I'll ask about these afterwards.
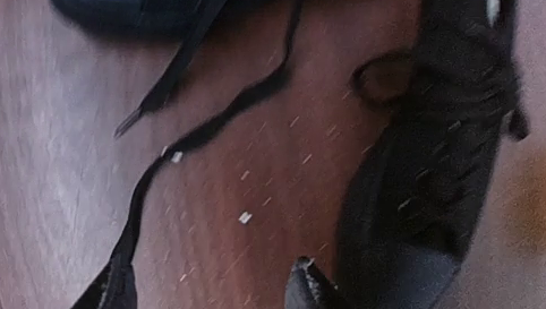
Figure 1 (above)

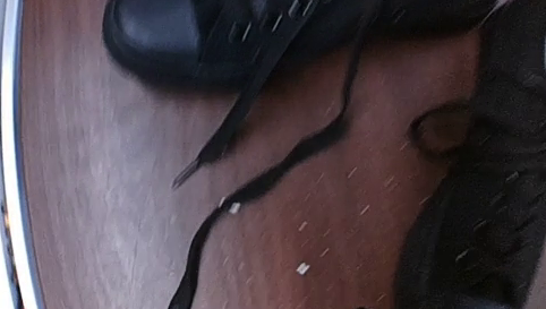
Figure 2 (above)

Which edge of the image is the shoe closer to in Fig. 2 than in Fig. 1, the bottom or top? bottom
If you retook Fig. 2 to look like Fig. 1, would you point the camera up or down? down
